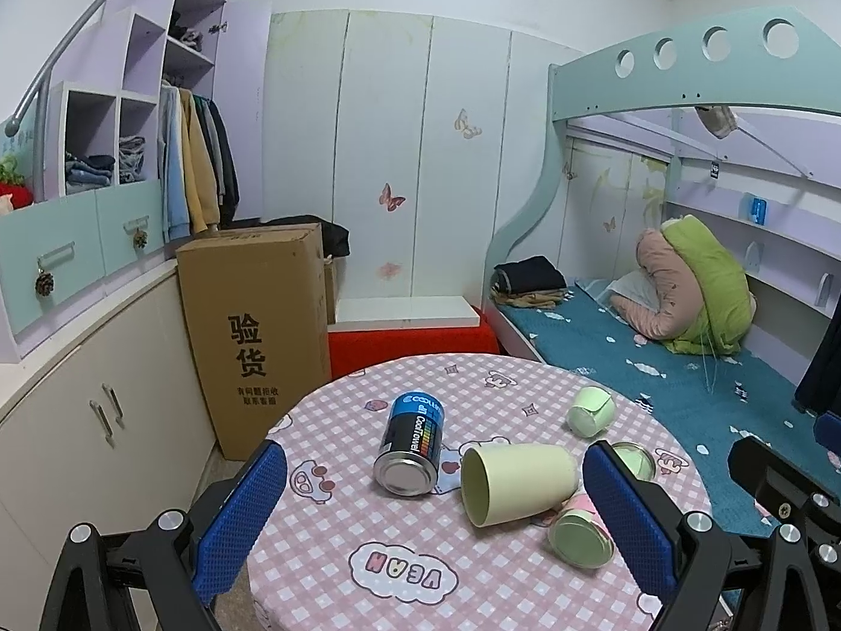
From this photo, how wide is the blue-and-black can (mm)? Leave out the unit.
59
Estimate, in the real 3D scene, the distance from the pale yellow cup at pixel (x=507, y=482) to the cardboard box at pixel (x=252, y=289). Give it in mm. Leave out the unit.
981
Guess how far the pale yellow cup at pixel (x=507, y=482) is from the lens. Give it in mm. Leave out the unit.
310
